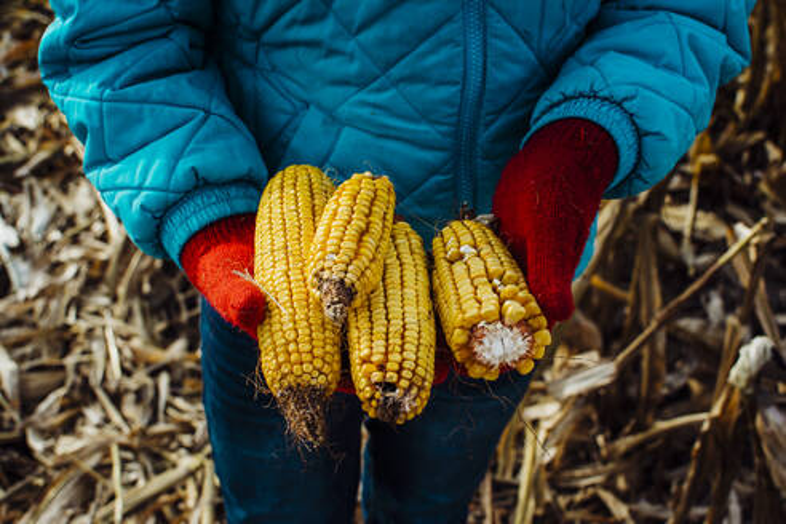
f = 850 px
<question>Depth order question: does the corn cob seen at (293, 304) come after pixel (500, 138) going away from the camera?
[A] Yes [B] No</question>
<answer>B</answer>
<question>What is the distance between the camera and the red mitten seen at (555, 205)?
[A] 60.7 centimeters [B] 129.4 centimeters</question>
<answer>A</answer>
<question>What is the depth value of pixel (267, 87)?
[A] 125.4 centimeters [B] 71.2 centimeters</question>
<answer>B</answer>
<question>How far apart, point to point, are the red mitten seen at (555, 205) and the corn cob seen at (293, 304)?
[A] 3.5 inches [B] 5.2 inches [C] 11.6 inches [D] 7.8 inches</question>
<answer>D</answer>
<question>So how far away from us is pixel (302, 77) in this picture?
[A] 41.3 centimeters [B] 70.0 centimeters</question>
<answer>B</answer>
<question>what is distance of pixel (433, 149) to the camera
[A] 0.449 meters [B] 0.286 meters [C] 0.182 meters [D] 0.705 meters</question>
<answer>D</answer>
